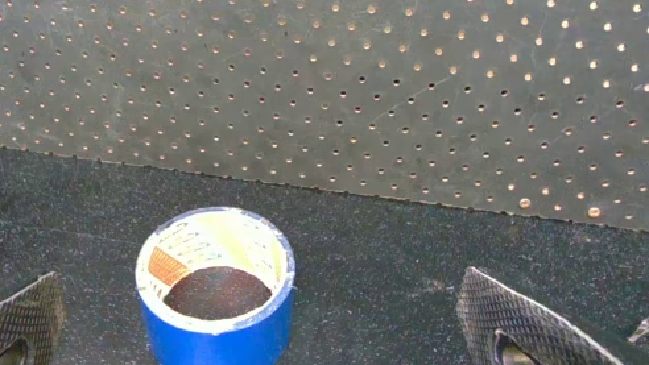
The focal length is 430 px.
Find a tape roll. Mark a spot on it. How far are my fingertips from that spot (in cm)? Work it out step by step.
Where the fingertips would meet: pixel (266, 273), depth ≈ 9.8 cm
Tape roll: pixel (213, 237), depth ≈ 27.0 cm
Forward = object depth − fingertip depth = 27.0 − 9.8 = 17.2 cm
Right of the fingertips ≈ -3.3 cm
Down from the fingertips ≈ 2.9 cm
Straight-line distance = √(forward² + right² + down²) = √(17.2² + (-3.3)² + 2.9²) = 17.8 cm
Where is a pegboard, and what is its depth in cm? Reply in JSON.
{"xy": [426, 54], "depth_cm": 30.7}
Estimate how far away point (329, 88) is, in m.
0.335
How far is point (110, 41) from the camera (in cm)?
36.5
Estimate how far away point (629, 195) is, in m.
0.316
